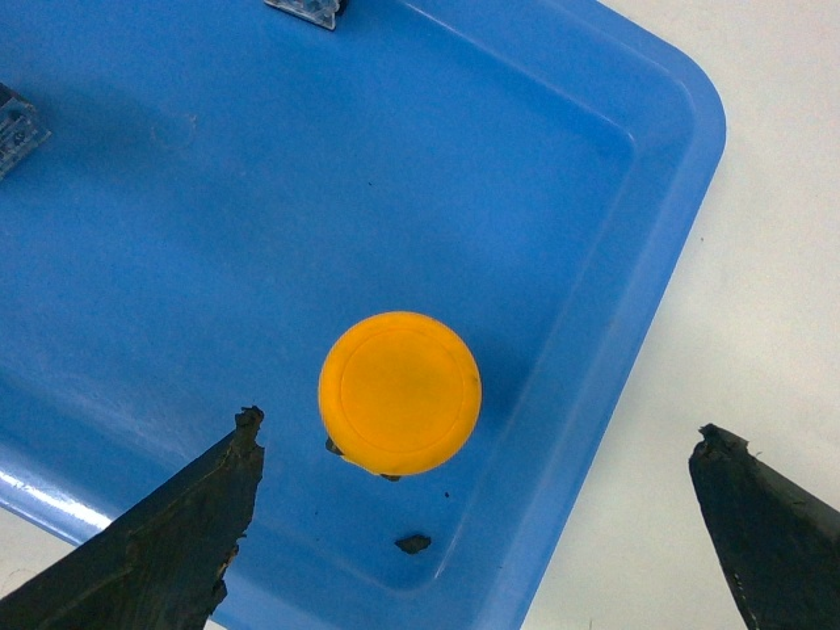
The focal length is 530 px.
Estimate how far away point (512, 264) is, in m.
0.213
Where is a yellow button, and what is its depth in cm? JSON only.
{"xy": [399, 391], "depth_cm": 12.0}
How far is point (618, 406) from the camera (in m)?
0.208
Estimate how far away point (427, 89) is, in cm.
22.4
